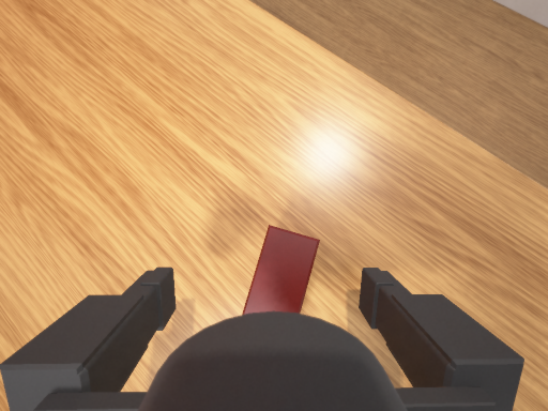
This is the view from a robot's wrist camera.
Which one's nearer, point (234,299) or the block near (282,272)?

That would be the block near (282,272).

Relative to the camera, is point (380,119) farther off than point (438,97)? Write 1 for yes and 0 for no.

0

In this picture, how far from the camera is point (360,165)?

I'd estimate 188 mm.

the depth at point (285,103)?

That's 204 mm.

Find the real distance, not the image one, between point (285,103) and point (234,299).

Just about 160 mm.

Any idea how far point (380,119) is from the block near (282,272)?

I'd say 140 mm.

Along the viewing direction, how far away is point (343,301)?

I'd estimate 173 mm.

